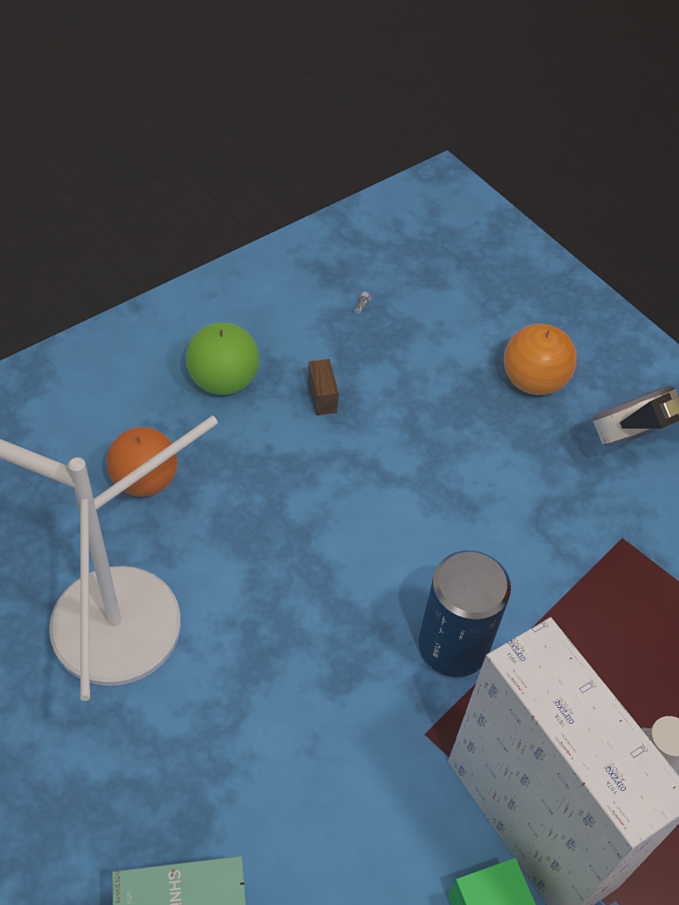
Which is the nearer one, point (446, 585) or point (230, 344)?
point (446, 585)

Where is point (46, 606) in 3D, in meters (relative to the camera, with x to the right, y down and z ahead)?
(-0.273, 0.144, 1.031)

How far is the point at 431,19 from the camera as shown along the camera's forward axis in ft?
9.379

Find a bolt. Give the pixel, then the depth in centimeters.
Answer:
(362, 301), 126.8 centimeters

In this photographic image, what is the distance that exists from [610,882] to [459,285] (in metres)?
0.710

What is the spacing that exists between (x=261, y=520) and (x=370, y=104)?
5.862 ft

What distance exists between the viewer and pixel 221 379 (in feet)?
3.752

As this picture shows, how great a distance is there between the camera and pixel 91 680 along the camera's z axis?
979mm

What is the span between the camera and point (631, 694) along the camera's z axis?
100.8cm

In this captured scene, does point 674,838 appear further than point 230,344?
No

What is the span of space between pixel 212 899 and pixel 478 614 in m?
0.302

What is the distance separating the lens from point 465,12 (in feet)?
9.460

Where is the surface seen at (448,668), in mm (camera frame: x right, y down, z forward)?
(98, 194, 993)

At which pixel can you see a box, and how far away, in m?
(562,769), 0.758 m

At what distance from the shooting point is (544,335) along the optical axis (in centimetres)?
116.7

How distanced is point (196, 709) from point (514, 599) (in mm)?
317

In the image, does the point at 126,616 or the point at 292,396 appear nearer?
the point at 126,616

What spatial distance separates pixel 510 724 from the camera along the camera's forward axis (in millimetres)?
804

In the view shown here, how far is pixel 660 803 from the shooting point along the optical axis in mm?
732
